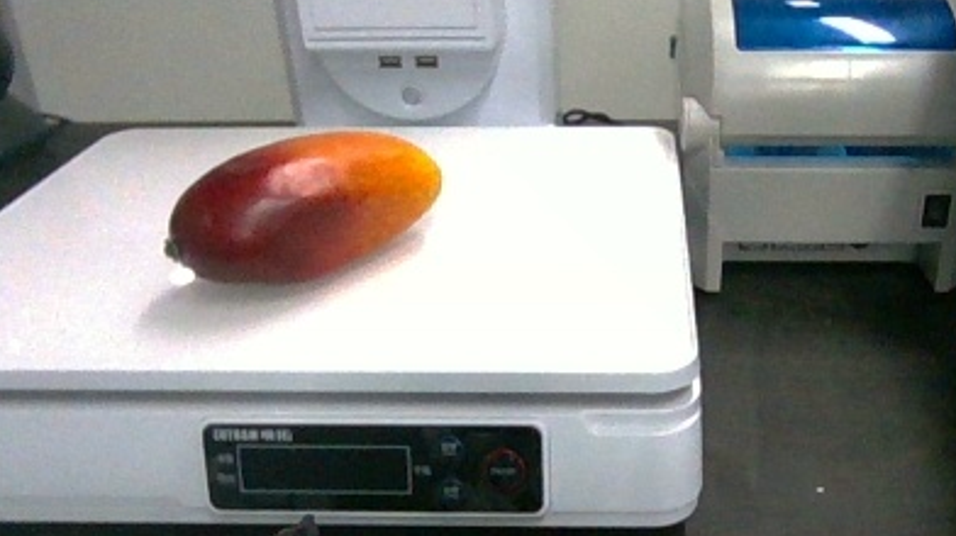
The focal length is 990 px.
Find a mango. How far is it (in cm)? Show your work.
Pixel: (303, 205)
Edge pixels: (168, 236), (443, 181)
Size in the image = √((443 - 168)² + (236 - 181)²) = 280 px
Physical size ≈ 12.2 cm
Distance from the camera = focal length × physical size / size in the image = 990 × 12.2 / 280 = 43.1 cm
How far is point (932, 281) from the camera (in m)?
0.613
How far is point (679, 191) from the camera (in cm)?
53.5
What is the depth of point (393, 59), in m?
0.656
